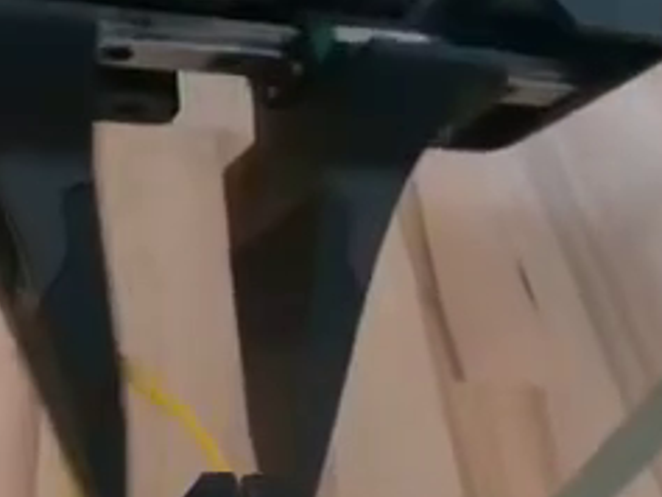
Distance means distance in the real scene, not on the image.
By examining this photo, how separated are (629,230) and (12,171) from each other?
337mm

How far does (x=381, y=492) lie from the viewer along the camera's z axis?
285 millimetres

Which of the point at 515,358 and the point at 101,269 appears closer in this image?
the point at 101,269

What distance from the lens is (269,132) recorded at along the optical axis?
180 millimetres

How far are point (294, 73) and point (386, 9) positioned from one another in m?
0.019

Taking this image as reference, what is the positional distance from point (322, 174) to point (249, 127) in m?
0.250

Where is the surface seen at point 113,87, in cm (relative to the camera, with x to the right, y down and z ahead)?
(-4.0, -2.9, 16.4)

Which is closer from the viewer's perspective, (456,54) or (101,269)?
(101,269)

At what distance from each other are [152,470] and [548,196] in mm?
231

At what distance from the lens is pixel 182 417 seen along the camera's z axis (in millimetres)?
283

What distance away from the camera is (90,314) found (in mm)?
132

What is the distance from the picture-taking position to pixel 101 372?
0.133m

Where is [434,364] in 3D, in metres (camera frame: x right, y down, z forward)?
(0.035, 0.042, 0.331)

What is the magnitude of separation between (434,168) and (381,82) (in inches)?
10.37

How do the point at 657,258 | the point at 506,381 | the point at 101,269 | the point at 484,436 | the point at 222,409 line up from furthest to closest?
the point at 657,258 > the point at 506,381 > the point at 484,436 > the point at 222,409 > the point at 101,269

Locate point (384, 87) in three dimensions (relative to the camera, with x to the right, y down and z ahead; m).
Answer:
(0.008, -0.025, 0.153)

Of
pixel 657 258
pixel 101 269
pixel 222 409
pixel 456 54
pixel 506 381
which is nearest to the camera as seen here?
pixel 101 269

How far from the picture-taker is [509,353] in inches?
13.60

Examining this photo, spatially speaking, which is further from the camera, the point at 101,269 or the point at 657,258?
the point at 657,258

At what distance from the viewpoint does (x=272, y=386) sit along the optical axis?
159 millimetres

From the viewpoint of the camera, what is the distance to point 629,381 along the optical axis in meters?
0.352

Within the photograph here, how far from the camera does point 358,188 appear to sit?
0.517ft

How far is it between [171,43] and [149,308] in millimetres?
169
